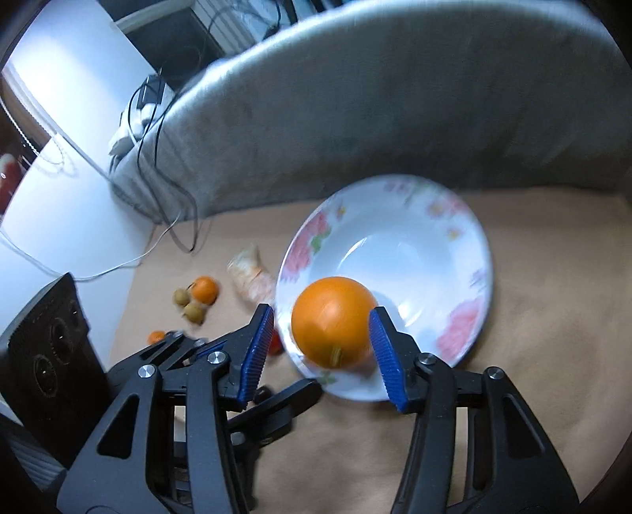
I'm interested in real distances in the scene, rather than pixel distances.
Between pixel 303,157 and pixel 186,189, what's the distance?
~23.2 cm
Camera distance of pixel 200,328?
~27.8 cm
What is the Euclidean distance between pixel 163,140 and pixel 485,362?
~40.7 cm
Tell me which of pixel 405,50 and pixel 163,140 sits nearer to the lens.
Pixel 405,50
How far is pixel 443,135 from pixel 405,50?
~7.8 cm
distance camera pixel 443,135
~16.5 cm
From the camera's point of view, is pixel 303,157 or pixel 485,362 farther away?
Pixel 303,157
